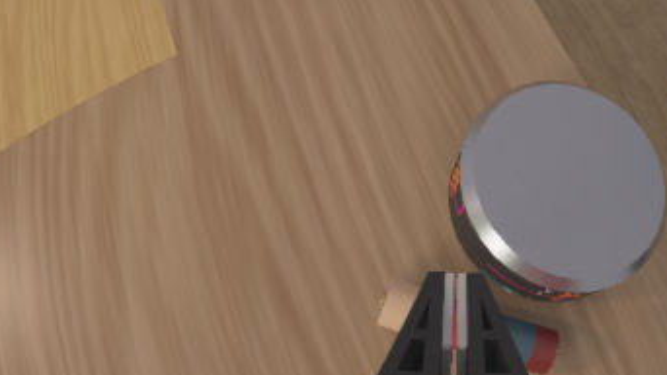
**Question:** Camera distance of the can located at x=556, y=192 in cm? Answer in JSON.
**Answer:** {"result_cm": 15.5}

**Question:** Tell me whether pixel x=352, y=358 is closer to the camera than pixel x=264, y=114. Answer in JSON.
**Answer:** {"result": true}

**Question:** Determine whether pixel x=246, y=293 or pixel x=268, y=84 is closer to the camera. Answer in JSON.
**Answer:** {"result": "pixel x=246, y=293"}

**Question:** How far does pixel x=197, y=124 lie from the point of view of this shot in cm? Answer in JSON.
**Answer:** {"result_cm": 21.3}

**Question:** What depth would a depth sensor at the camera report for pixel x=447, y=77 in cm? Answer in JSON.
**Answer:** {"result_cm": 21.3}

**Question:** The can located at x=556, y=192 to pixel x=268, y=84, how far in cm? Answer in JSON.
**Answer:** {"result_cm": 13.4}

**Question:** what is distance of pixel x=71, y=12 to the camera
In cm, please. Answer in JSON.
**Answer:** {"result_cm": 24.4}

